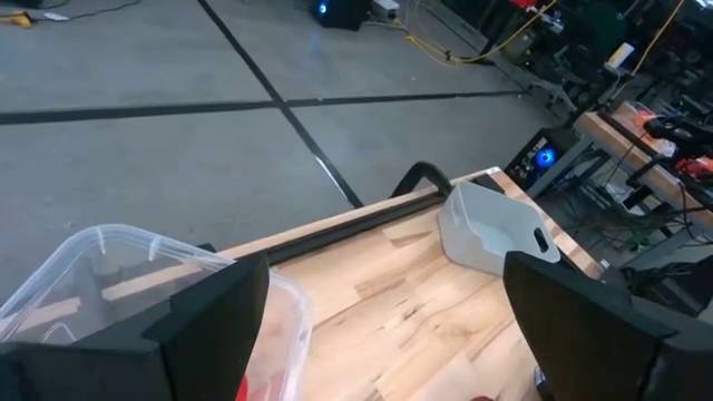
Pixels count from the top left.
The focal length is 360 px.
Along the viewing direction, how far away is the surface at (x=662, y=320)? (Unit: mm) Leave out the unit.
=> 65
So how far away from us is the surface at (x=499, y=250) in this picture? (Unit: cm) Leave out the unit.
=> 70.4
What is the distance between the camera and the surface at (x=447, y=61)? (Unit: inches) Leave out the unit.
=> 164.3
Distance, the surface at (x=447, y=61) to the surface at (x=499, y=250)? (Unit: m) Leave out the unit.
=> 3.954
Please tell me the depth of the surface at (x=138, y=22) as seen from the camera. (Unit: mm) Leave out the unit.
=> 2322
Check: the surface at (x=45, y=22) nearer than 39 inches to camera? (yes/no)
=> No
